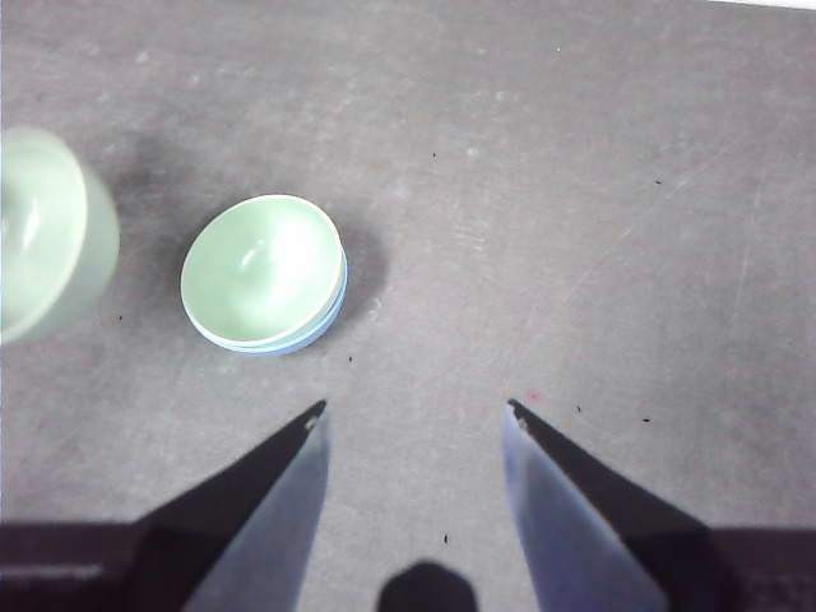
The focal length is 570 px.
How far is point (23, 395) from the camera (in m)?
0.486
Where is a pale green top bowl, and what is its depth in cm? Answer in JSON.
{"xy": [262, 267], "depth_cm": 53.2}
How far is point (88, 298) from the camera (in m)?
0.403
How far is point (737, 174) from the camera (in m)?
0.565
